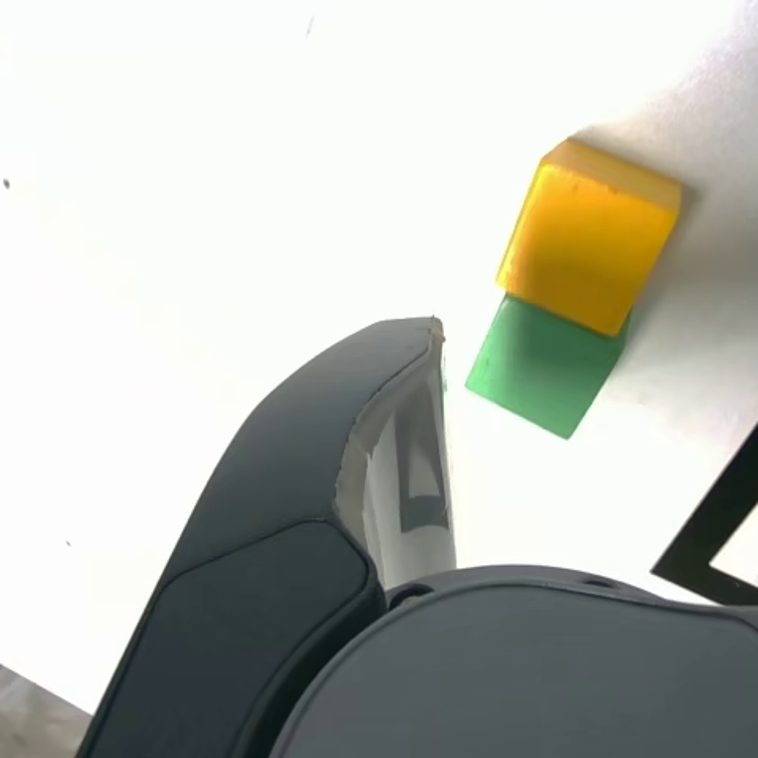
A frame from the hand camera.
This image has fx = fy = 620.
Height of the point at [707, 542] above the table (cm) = 0.0
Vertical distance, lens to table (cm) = 21.5
